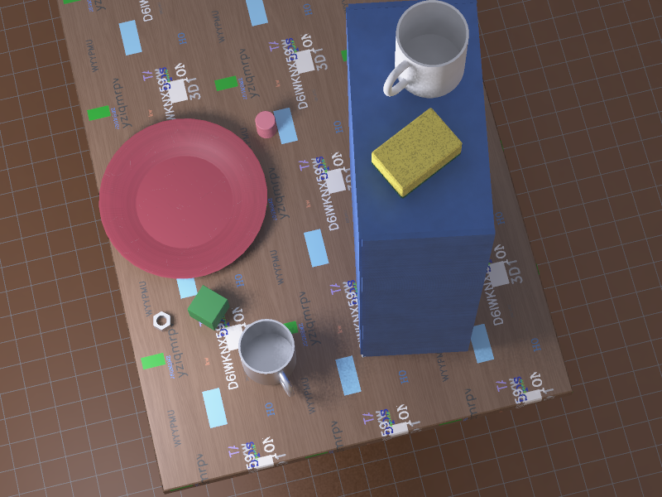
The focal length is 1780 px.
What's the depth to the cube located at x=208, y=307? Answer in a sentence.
It's roughly 2.73 meters from the lens.

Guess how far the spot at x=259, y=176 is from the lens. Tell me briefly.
Looks like 2.82 meters.

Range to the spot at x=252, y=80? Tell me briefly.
Depth: 2.89 meters.

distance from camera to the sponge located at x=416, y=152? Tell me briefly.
Close to 2.15 meters.

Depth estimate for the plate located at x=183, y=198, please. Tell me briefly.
2.83 meters or so.

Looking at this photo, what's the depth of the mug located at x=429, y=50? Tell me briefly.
2.23 meters, roughly.

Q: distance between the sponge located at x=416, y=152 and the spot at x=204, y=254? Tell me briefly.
Roughly 0.72 meters.

